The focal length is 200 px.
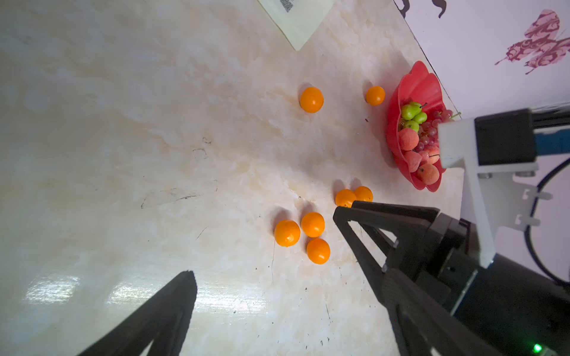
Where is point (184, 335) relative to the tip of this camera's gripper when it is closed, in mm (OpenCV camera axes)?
(-46, 19, -5)

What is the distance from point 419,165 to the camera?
1.437 feet

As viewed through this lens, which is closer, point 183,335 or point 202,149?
point 183,335

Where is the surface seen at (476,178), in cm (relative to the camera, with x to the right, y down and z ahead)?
(12.5, 0.6, 13.2)

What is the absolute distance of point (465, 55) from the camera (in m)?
0.561

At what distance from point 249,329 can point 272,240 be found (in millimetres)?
100

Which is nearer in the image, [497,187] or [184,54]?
[497,187]

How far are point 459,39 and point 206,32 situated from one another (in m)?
0.658

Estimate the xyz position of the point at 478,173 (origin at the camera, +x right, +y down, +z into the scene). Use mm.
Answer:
(129, 3, 134)

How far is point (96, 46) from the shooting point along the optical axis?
6.56 inches

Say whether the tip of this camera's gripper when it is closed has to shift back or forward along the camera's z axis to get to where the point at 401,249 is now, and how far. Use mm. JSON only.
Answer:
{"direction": "forward", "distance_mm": 49}

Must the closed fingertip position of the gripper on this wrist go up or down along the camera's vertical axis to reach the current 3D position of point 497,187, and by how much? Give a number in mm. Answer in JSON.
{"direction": "up", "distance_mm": 40}

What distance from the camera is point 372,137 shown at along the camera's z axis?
0.392 metres

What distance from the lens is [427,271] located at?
0.126 meters

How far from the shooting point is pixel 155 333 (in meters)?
0.070

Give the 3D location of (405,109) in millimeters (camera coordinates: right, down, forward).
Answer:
(255, -123, 433)

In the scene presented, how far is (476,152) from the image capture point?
0.132m

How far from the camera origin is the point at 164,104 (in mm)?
194

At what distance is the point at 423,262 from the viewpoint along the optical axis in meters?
0.129

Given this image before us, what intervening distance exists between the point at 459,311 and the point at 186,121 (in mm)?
267

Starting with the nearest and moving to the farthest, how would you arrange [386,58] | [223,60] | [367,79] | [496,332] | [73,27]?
1. [496,332]
2. [73,27]
3. [223,60]
4. [367,79]
5. [386,58]

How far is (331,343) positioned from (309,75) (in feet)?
1.291

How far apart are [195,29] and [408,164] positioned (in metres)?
0.377

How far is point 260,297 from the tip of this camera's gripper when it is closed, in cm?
18.5

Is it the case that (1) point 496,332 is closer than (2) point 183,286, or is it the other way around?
(2) point 183,286

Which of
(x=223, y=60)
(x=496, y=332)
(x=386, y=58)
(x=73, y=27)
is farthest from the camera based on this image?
(x=386, y=58)

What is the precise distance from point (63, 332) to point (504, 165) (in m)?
0.332
